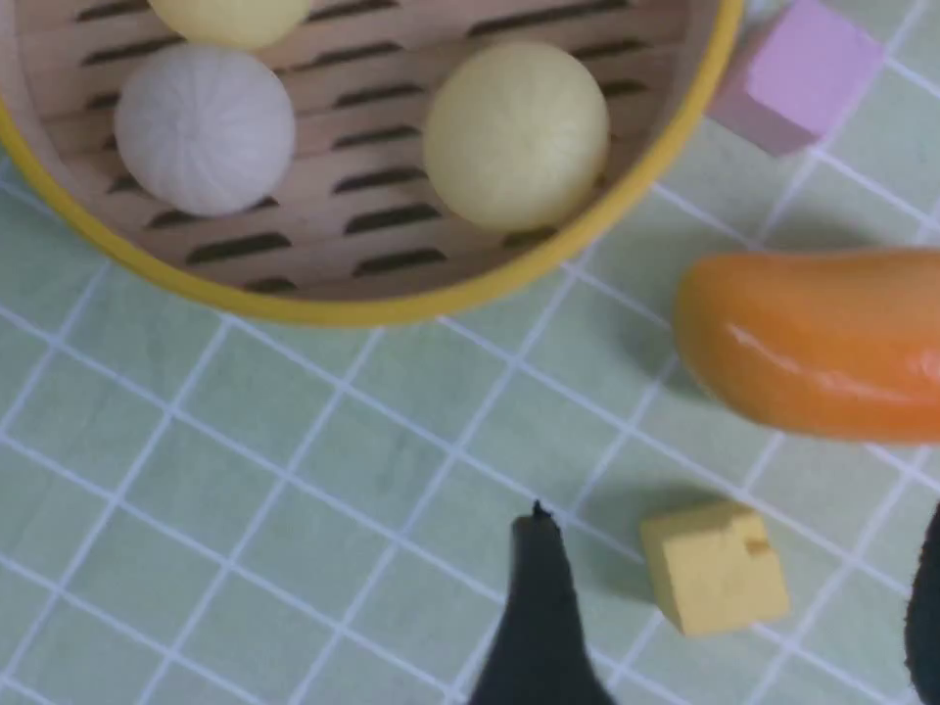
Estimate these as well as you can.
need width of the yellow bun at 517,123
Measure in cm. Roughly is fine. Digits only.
5
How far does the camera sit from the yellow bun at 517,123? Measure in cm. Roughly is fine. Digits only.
26
